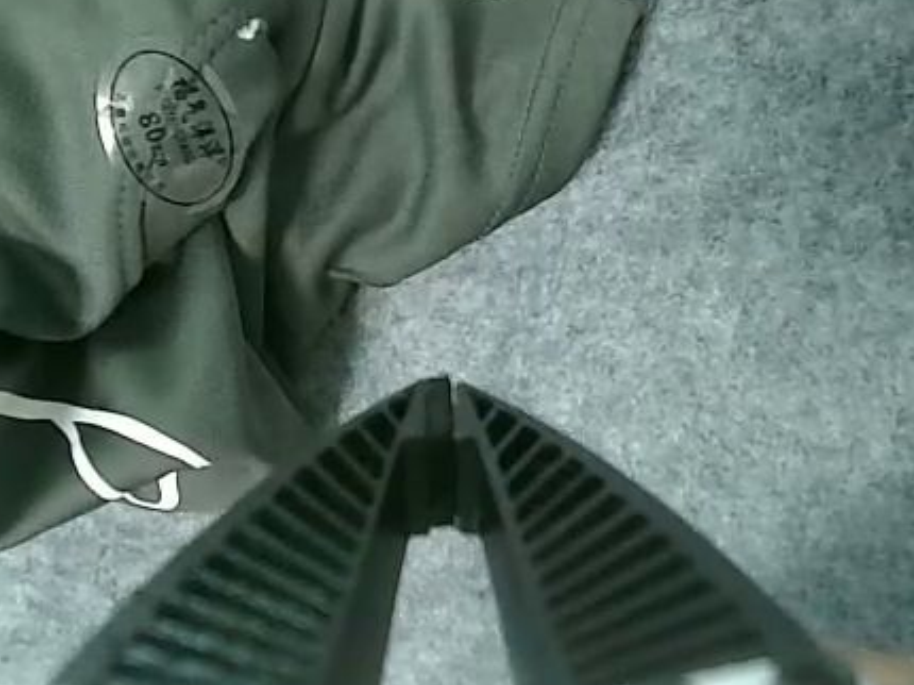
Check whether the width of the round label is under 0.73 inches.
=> nope
